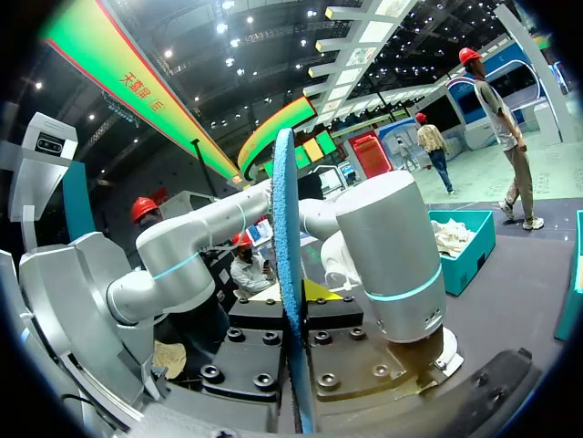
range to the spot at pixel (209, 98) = 17.5 ft.
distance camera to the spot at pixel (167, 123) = 15.6 ft.
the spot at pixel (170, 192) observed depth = 20.8 ft.
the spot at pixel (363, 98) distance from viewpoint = 25.7 ft.
